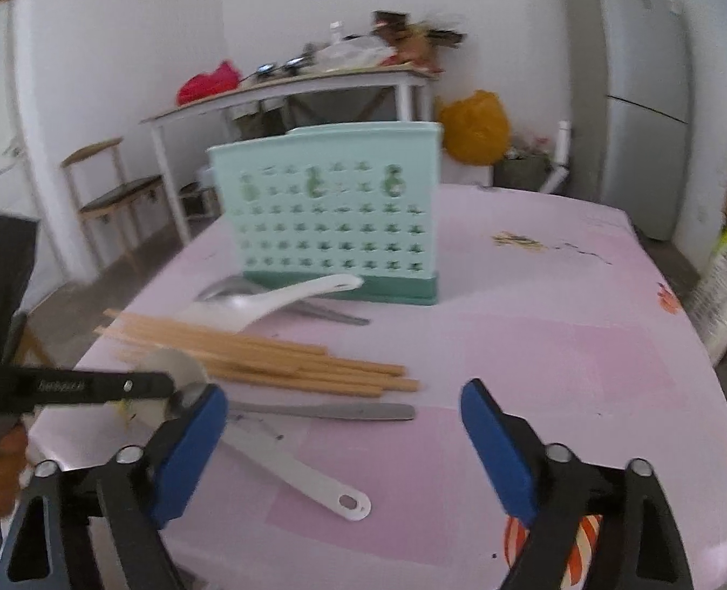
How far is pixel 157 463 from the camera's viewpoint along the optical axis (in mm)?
60

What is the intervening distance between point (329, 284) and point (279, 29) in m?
2.508

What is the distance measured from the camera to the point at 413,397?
0.659 ft

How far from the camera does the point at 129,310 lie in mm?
301

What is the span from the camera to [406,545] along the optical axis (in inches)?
4.98

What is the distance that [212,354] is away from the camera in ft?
0.750

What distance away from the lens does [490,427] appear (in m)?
0.083

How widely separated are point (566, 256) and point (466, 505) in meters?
0.308

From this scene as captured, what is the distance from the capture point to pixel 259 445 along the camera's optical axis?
175 mm

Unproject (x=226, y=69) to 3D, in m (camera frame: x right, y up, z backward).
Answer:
(-0.545, 0.935, -1.051)

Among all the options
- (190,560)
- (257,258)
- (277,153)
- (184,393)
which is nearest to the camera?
(190,560)

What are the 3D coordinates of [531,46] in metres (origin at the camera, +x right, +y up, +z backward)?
(1.094, 1.562, -1.447)

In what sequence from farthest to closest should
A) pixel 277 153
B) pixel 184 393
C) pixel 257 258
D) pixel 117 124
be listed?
pixel 117 124 > pixel 257 258 > pixel 277 153 > pixel 184 393

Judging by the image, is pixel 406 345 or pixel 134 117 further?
pixel 134 117

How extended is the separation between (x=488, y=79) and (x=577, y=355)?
212.2 centimetres

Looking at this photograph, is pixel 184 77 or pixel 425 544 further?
pixel 184 77

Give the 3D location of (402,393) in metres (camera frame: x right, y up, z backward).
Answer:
(0.026, -0.063, -0.205)

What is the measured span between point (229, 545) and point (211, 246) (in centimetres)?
37.7

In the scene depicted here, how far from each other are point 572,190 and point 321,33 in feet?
6.394

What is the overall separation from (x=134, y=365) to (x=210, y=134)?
2.292 metres

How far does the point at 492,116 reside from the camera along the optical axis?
1549 millimetres

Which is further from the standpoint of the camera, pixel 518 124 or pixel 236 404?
pixel 518 124

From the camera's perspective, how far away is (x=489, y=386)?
20.2 centimetres
